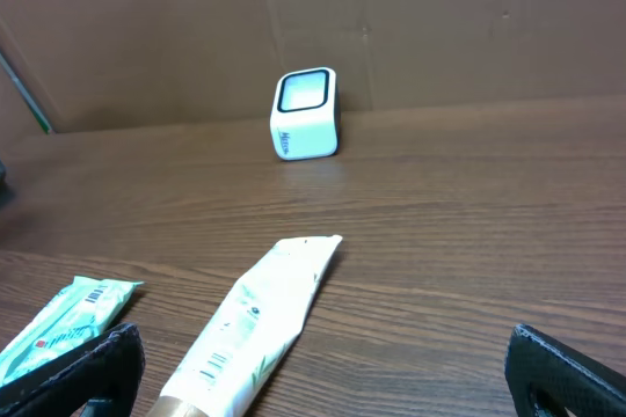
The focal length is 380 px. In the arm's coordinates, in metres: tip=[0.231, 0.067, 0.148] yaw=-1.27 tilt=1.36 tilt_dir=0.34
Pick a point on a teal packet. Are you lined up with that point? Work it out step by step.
Teal packet: at (79, 312)
Spot straight below the gripper: below the image
Offset right in the image ≈ -0.249 m
Offset up in the image ≈ 0.154 m
Image right, in the arm's axes = (cos(yaw), sin(yaw)) = (cos(-1.27), sin(-1.27)) = (0.296, -0.955)
Image up, in the arm's axes = (-sin(yaw), cos(yaw)) = (0.955, 0.296)
Move = offset right × image right + offset up × image up = -0.249 × (0.296, -0.955) + 0.154 × (0.955, 0.296) = (0.073, 0.283) m
Goal = tip + move = (0.231, 0.067) + (0.073, 0.283) = (0.304, 0.350) m
Distance to move = √(0.073² + 0.283²) = 0.292 m
Lined up (within 0.02 m)? 0.292 ≥ 0.02, so no
